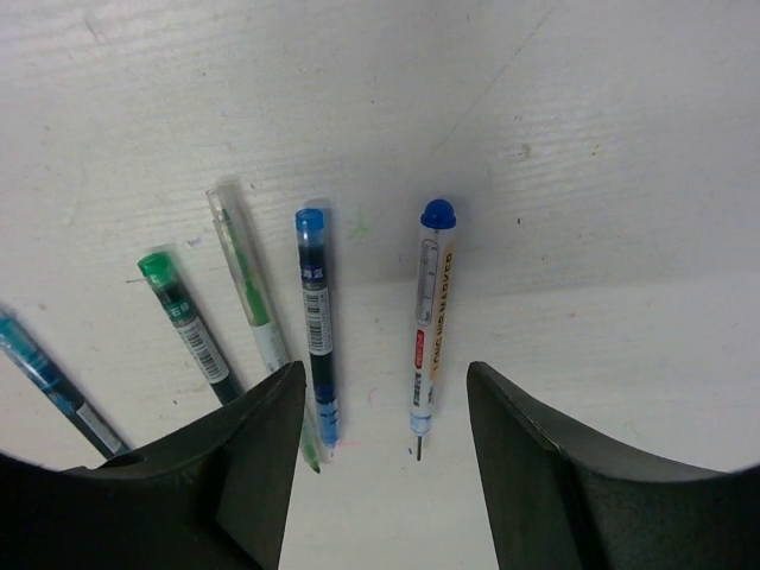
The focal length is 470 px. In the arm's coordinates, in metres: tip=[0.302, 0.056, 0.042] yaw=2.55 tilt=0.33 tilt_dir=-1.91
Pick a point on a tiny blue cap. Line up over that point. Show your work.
Tiny blue cap: pixel (310, 219)
Going straight down, the gripper lands at: (393, 294)
Error right in the image ≈ -0.027 m
Error up in the image ≈ 0.033 m
Image right, in the arm's axes = (cos(yaw), sin(yaw)) = (cos(2.55), sin(2.55)) = (-0.830, 0.558)
Image up, in the arm's axes = (-sin(yaw), cos(yaw)) = (-0.558, -0.830)
Move = error right × image right + error up × image up = -0.027 × (-0.830, 0.558) + 0.033 × (-0.558, -0.830) = (0.004, -0.042) m
Target = tip + move = (0.302, 0.056) + (0.004, -0.042) = (0.306, 0.014) m
Length of the move = √(0.004² + (-0.042)²) = 0.042 m
Lined up before the move (within 0.02 m)? 0.042 ≥ 0.02, so no
